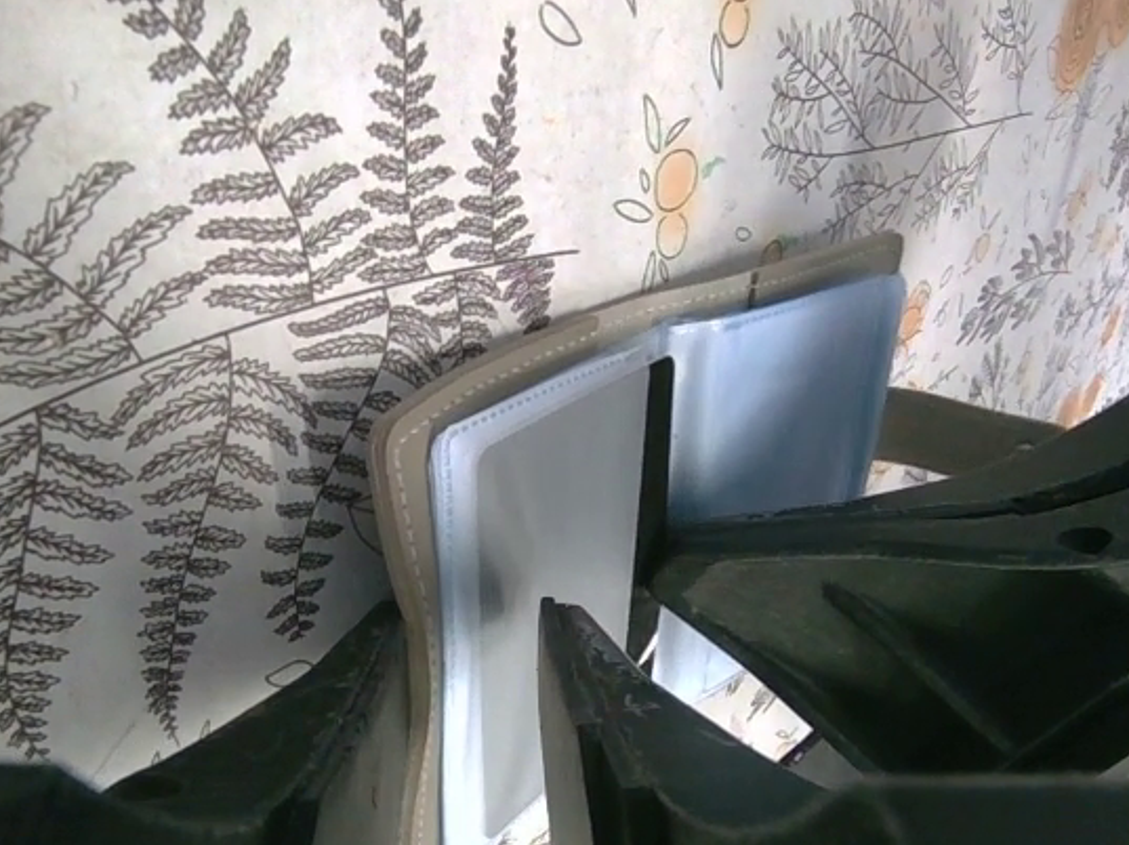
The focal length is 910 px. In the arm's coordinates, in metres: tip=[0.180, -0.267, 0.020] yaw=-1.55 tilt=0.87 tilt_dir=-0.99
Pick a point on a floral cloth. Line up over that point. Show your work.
Floral cloth: pixel (45, 253)
Going straight down, the gripper lands at: (478, 623)
Error right in the image ~ -0.053 m
Error up in the image ~ 0.065 m
Image right, in the arm's axes = (cos(yaw), sin(yaw)) = (cos(-1.55), sin(-1.55)) = (0.021, -1.000)
Image up, in the arm's axes = (-sin(yaw), cos(yaw)) = (1.000, 0.021)
Move = error right * image right + error up * image up = -0.053 * (0.021, -1.000) + 0.065 * (1.000, 0.021) = (0.064, 0.054) m
Goal = tip + move = (0.180, -0.267) + (0.064, 0.054) = (0.244, -0.213) m
Distance to move = sqrt(0.064**2 + 0.054**2) = 0.084 m
Lined up already (within 0.02 m)? 0.084 >= 0.02, so no
